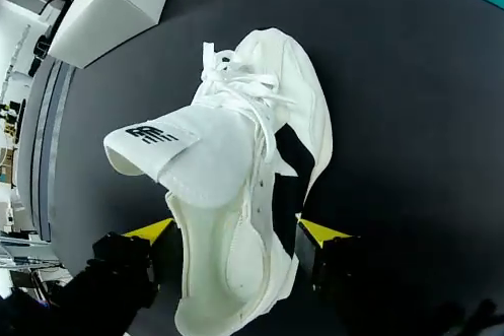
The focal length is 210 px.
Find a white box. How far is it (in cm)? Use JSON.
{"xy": [119, 3], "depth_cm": 27.8}
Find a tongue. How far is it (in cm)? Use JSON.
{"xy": [196, 150], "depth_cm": 9.0}
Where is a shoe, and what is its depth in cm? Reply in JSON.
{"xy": [238, 157], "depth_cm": 10.3}
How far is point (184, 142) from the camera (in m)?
0.09
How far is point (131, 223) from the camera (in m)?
0.31
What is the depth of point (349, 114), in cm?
19.5
